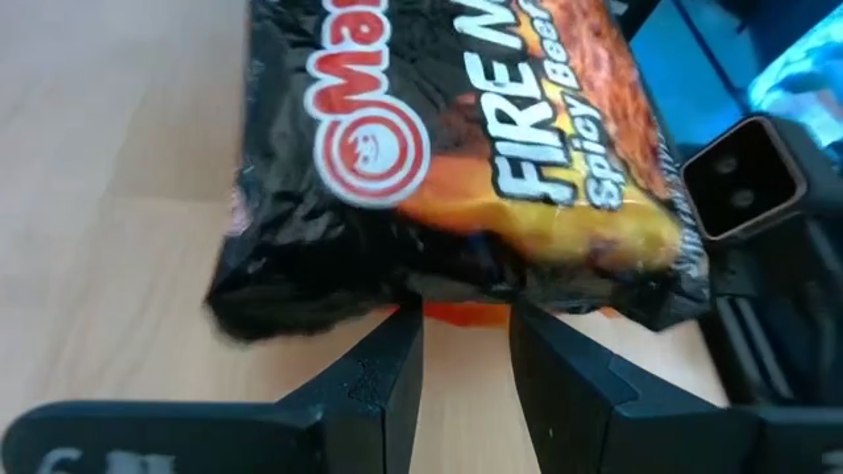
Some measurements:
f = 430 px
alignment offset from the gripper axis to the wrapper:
0.00 metres to the left and 0.04 metres up
